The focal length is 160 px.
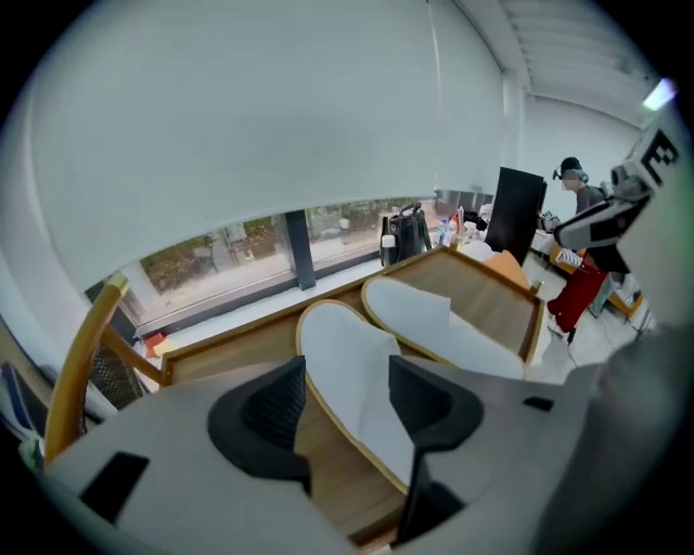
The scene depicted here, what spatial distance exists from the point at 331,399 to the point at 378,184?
731 mm

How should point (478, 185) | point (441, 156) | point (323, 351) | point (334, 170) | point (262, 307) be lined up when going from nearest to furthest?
point (323, 351), point (334, 170), point (262, 307), point (441, 156), point (478, 185)

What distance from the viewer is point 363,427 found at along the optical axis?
0.434ft

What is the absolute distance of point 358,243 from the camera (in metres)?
1.045

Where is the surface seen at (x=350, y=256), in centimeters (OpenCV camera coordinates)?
(2.5, -11.8, 92.1)

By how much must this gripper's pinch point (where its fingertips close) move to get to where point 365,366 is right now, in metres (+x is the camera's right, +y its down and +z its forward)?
(0.015, 0.051, 0.065)

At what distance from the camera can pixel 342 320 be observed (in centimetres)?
22.5

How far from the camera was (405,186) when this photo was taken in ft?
2.353

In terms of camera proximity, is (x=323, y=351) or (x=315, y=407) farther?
(x=323, y=351)

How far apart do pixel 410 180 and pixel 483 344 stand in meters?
0.798

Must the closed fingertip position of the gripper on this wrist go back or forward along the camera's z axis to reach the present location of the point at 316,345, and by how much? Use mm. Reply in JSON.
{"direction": "forward", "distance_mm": 90}

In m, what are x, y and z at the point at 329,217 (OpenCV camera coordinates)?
(-0.104, -0.361, 0.950)

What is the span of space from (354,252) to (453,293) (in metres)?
0.718

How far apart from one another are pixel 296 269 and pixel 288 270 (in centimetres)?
13.4

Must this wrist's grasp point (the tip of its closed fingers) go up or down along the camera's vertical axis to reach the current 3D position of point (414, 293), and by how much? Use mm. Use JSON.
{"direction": "up", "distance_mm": 27}

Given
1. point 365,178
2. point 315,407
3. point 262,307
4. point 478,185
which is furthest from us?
point 478,185

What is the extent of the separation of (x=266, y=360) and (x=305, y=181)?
1.689 ft

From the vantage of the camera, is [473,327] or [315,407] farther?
[473,327]

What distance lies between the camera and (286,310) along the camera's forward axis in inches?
9.52

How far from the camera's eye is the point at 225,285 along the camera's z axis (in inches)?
27.57

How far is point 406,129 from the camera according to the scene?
1.836ft

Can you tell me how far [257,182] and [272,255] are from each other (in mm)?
443

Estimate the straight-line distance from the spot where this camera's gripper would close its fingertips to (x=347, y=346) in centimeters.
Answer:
9.3

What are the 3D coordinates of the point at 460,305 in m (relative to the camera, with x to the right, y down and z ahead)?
(0.205, 0.051, 0.259)

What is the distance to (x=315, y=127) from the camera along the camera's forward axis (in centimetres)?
40.5

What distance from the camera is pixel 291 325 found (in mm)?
233

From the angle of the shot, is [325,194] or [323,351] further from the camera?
[325,194]
